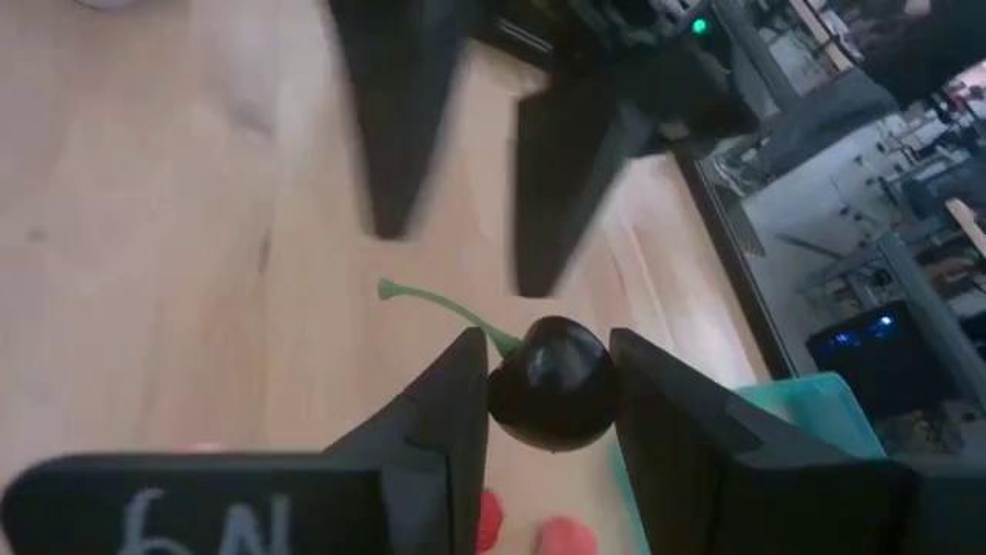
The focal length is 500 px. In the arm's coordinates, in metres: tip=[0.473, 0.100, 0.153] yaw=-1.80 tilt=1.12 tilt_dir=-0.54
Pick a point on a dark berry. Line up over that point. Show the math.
Dark berry: pixel (556, 383)
Going straight down, the gripper lands at: (541, 361)
Error right in the picture: about -0.005 m (measured in the arm's xy plane; from this camera angle, the point appears right of the landing spot)
Error up in the picture: about -0.010 m
Picture right, in the arm's axes = (cos(yaw), sin(yaw)) = (cos(-1.80), sin(-1.80)) = (-0.227, -0.974)
Picture up, in the arm's axes = (-sin(yaw), cos(yaw)) = (0.974, -0.227)
Move = error right * picture right + error up * picture up = -0.005 * (-0.227, -0.974) + (-0.010) * (0.974, -0.227) = (-0.009, 0.007) m
New position = tip + move = (0.473, 0.100) + (-0.009, 0.007) = (0.464, 0.107) m
Length of the move = sqrt((-0.009)^2 + 0.007^2) = 0.011 m
Already lined up (within 0.02 m)? 0.011 < 0.02, so yes
